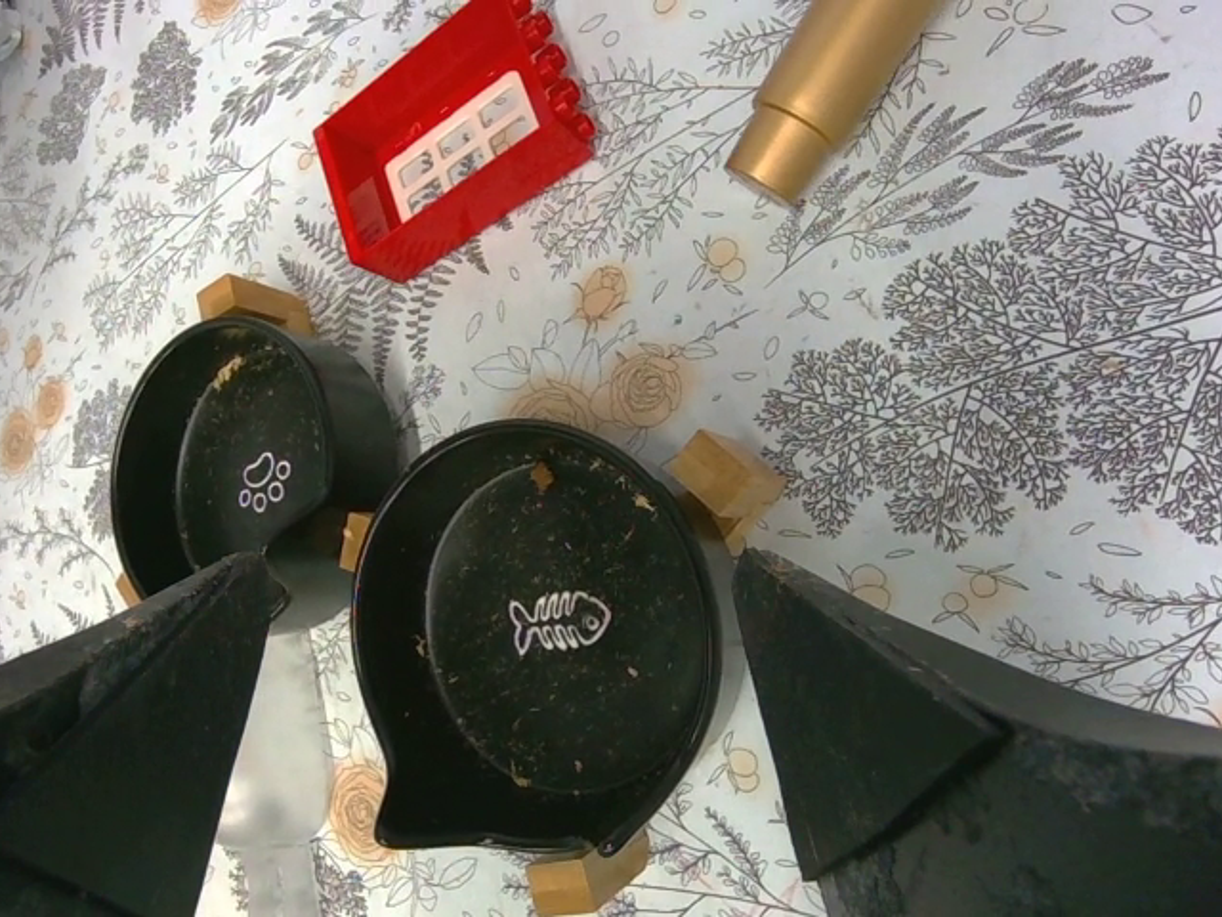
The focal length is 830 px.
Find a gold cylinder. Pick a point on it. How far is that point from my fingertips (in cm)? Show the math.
Where the fingertips would meet: at (501, 570), depth ≈ 14.9 cm
Gold cylinder: at (831, 88), depth ≈ 23.7 cm
Forward = object depth − fingertip depth = 23.7 − 14.9 = 8.8 cm
Right of the fingertips ≈ 9.5 cm
Down from the fingertips ≈ -12.8 cm
Total distance = √(forward² + right² + down²) = √(8.8² + 9.5² + (-12.8)²) = 18.2 cm
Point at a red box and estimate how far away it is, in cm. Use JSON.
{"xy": [457, 128], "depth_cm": 33.6}
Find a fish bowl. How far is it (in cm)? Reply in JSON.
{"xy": [491, 765], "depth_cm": 27.5}
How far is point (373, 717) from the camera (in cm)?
27.0
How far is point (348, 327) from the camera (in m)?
0.363
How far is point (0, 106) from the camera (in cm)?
53.9
